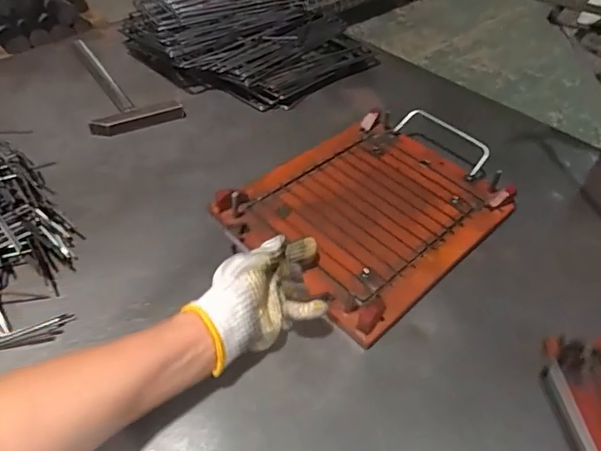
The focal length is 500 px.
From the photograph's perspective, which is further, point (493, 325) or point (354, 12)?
point (354, 12)

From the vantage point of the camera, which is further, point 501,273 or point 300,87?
point 300,87

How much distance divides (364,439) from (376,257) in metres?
0.199

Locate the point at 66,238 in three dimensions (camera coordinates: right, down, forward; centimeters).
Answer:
(-25.5, 1.4, 54.8)

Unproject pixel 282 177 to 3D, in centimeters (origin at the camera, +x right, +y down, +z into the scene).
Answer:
(-2.3, -6.0, 63.3)

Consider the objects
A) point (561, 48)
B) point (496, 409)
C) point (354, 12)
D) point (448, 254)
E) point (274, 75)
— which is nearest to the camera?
point (496, 409)

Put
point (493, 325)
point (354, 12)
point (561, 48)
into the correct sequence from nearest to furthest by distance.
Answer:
point (493, 325)
point (561, 48)
point (354, 12)

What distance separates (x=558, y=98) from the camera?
2.201 metres

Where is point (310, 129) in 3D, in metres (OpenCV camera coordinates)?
(0.014, -0.138, 0.727)

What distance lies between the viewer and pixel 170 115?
0.717 metres

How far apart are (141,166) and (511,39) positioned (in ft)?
7.392

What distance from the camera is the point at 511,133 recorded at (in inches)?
30.54

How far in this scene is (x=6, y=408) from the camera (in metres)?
0.325

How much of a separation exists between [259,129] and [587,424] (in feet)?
1.734

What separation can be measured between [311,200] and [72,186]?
29.3 cm

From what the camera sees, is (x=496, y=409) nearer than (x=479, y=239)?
Yes

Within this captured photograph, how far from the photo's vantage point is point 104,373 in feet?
1.212

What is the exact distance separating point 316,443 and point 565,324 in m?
0.285

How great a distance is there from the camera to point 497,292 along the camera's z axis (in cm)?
54.3

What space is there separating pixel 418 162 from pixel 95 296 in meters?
0.438

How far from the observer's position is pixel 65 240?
1.788ft

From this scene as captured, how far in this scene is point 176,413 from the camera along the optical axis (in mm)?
433

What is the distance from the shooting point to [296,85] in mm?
779
